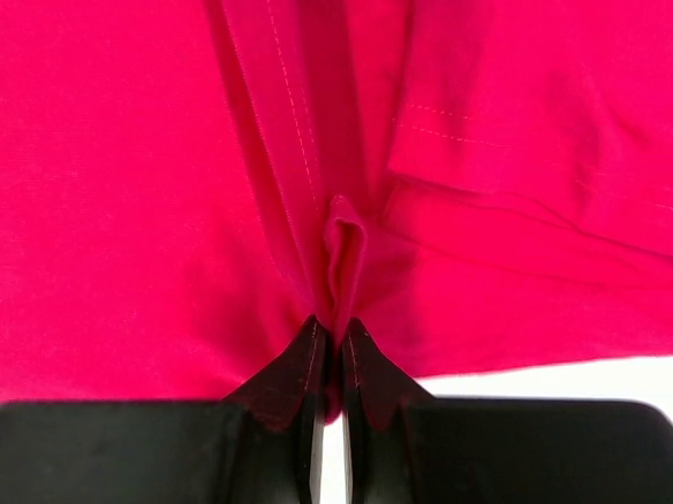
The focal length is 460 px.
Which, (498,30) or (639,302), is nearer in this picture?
(498,30)

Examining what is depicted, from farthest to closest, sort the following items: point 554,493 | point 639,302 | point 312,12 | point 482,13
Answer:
1. point 639,302
2. point 312,12
3. point 482,13
4. point 554,493

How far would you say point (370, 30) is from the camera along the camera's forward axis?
5.90 inches

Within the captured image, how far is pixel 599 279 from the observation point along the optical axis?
17.4 cm

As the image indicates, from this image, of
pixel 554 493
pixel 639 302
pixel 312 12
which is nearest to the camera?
pixel 554 493

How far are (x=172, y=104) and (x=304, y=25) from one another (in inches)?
2.12

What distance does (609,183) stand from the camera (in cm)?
15.6

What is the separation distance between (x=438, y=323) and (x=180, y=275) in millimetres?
102

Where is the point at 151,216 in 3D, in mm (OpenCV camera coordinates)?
(-71, -13, 173)

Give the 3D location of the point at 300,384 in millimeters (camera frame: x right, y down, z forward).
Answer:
(-7, 24, 83)

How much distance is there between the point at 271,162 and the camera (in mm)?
159

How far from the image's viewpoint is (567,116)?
0.15 meters

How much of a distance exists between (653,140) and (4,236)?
241mm

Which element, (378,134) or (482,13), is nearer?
(482,13)

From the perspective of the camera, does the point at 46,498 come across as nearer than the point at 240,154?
Yes

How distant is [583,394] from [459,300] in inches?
3.02

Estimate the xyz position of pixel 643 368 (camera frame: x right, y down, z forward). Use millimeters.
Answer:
(131, 50, 193)

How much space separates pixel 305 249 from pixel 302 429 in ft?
0.38

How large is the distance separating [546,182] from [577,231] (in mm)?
25

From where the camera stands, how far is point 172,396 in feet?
0.63

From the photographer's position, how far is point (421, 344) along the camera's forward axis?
17.4 centimetres

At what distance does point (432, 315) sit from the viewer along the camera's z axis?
17.3 cm

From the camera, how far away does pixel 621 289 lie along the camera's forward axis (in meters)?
0.18
